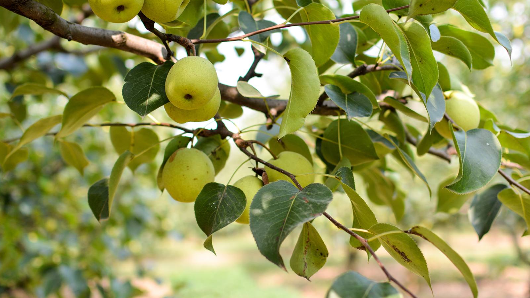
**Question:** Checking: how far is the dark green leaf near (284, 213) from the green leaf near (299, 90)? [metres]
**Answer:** approximately 0.156 m

